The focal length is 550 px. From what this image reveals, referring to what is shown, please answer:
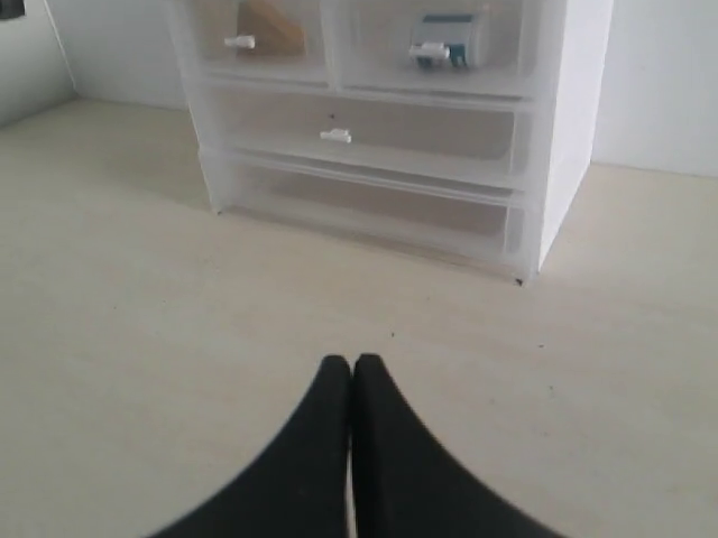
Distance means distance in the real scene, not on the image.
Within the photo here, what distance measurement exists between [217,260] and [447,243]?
22.2cm

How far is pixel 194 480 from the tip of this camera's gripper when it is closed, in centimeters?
25.7

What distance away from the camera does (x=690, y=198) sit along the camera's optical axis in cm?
54.5

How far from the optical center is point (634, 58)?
552mm

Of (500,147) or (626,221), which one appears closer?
(500,147)

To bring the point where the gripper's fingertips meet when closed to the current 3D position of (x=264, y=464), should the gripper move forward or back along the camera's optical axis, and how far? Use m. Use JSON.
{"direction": "back", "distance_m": 0.045}

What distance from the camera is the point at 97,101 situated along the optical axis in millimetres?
1053

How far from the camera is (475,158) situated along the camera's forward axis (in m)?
0.444

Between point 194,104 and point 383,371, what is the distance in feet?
1.650

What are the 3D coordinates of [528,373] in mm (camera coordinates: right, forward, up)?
(116, 376, -86)

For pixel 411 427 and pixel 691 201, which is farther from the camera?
pixel 691 201

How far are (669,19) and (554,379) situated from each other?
371 millimetres

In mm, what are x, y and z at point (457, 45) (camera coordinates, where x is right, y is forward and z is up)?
(71, 398, 144)

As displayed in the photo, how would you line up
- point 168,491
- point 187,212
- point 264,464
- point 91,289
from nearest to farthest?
1. point 264,464
2. point 168,491
3. point 91,289
4. point 187,212

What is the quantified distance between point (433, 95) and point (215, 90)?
229 millimetres

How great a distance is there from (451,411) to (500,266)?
0.163 metres

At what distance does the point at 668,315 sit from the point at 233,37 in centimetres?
42.6

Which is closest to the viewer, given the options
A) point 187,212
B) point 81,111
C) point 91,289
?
point 91,289

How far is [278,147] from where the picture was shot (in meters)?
0.537

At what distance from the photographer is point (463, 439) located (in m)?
0.337

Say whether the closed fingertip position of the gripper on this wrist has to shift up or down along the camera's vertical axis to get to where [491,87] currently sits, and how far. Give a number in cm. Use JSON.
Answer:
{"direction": "up", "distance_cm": 14.6}

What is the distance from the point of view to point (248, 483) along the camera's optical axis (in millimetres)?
70

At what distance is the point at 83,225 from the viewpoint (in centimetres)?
63.3

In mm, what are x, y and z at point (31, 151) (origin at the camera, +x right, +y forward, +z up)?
(-501, 861, 146)

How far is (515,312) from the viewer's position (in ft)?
1.414

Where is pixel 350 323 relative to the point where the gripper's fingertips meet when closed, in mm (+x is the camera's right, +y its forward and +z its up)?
(-5, 320, -29)

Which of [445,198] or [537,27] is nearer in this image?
[537,27]
